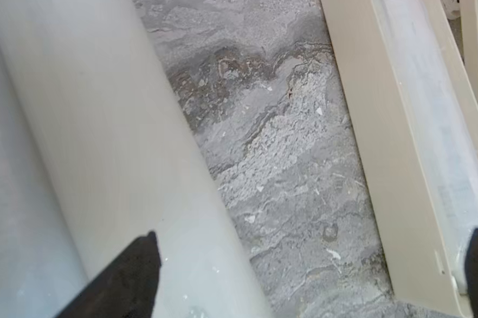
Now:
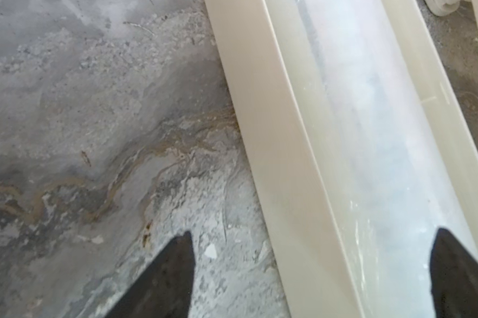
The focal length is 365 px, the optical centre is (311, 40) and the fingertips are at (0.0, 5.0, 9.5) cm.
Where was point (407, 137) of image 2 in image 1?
[432, 69]
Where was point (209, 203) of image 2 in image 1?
[318, 87]
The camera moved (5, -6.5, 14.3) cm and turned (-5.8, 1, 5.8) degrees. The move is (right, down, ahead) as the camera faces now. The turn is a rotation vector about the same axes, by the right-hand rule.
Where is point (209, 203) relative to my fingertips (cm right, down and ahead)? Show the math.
In image 1: (318, 87)
Lens distortion: small
With the camera's turn undone = (318, 87) rotated by (5.8, -1, -5.8) degrees = (314, 49)
Shift in y = 49 - 203 = -154 px
Pixels from centre = 49 - 40 = 9 px
Depth = (focal length * move down - pixels from centre * move ahead) / shift = (365 * (-6.5) - 9 * 14.3) / (-154) = (-2372.5 - 128.7) / (-154) = -2501.2 / (-154) = 16.2 cm
Right of the camera: about -4.5 cm
Down from the camera: about 6.8 cm
From the fingertips = (right, down, depth) - fingertips = (-4.5, 6.8, 16.2) - (0.0, 5.0, 9.5) = (-4.5, 1.8, 6.7) cm
Would closing now pinch that exact spot? no
